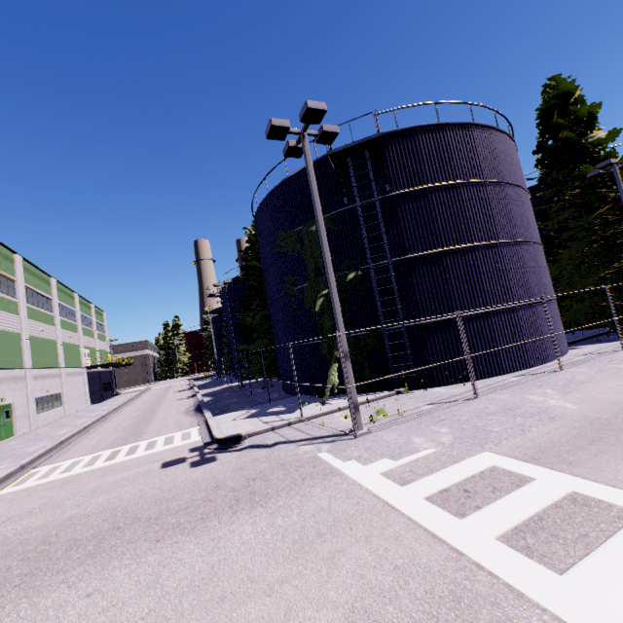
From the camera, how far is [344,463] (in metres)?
7.73

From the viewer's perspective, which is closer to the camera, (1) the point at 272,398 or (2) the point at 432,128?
(2) the point at 432,128

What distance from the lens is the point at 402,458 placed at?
24.4 feet

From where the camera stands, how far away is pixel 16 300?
26.2m

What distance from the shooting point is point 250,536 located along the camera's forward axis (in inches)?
211

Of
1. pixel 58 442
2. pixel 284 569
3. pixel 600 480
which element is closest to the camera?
pixel 284 569

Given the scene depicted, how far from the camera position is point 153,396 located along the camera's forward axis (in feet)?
127

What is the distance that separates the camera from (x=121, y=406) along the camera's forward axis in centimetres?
3281

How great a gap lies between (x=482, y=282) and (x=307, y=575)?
13.7m

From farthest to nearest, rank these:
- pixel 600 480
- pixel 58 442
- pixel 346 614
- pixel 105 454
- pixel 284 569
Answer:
pixel 58 442, pixel 105 454, pixel 600 480, pixel 284 569, pixel 346 614

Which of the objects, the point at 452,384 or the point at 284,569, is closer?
the point at 284,569

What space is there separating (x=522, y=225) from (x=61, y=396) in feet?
141

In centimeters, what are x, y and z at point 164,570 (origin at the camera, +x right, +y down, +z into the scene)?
(-230, 407, 488)

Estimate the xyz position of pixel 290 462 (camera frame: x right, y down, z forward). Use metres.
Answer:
(-0.57, 4.10, 8.44)

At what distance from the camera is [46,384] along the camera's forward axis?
29562mm

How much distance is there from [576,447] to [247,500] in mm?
6967

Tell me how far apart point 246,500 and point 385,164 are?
48.4ft

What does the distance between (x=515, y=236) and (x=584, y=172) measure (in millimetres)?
9580

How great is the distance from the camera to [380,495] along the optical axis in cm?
593

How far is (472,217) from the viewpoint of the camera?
14711mm

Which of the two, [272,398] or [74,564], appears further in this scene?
[272,398]

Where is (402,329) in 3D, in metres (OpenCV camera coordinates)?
(4.10, 0.81, 14.02)

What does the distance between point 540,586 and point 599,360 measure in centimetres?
1399
